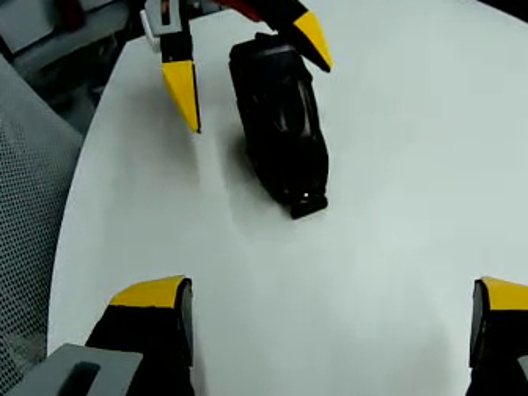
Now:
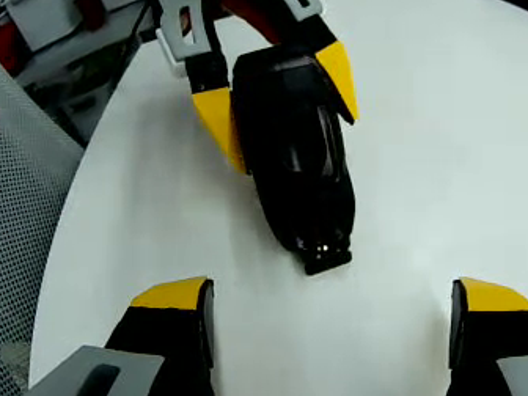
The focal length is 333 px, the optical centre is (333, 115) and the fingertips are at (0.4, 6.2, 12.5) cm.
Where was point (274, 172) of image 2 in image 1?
[264, 131]
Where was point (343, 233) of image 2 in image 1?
[323, 183]
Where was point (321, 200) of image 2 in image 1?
[304, 155]
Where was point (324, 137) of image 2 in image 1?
[304, 106]
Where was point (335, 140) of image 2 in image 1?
[312, 109]
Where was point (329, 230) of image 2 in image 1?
[308, 180]
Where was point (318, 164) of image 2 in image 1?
[299, 127]
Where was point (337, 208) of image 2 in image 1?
[314, 163]
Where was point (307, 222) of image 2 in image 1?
[293, 173]
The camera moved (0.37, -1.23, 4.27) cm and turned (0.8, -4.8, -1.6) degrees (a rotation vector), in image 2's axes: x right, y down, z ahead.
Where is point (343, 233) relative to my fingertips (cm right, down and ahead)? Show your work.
Match in image 1: (323, 183)
Lens distortion: too large to triangulate
Depth by eye ≈ 15.5 cm
Right of the camera ≈ 0.5 cm
Down from the camera ≈ 5.8 cm
Offset = (right, down, depth) - fingertips = (0.5, 5.8, 15.5) - (0.4, 6.2, 12.5) = (0.1, -0.4, 3.0) cm
Between the fingers? no
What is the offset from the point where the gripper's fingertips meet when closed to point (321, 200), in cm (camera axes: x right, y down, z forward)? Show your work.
Match in image 1: (304, 155)
Lens distortion: small
With the camera's turn undone = (304, 155) rotated by (-0.8, 4.8, 1.6) degrees = (331, 159)
Parallax in y = 159 - 200 = -41 px
Pixels from centre = 159 - 115 = 44 px
Depth = (focal length * move down - pixels from centre * move ahead) / parallax = (333 * (-1.23) - 44 * 4.27) / (-41) = (-409.59 - 187.88) / (-41) = -597.47 / (-41) = 14.6 cm
Right of the camera = (x - centre x) * depth / focal length = (321 - 333) * 14.6 / 333 = -0.5 cm
Down from the camera = (y - centre y) * depth / focal length = (200 - 115) * 14.6 / 333 = 3.7 cm
Offset = (right, down, depth) - fingertips = (-0.5, 3.7, 14.6) - (0.4, 6.2, 12.5) = (-0.9, -2.5, 2.1) cm
Between the fingers? no
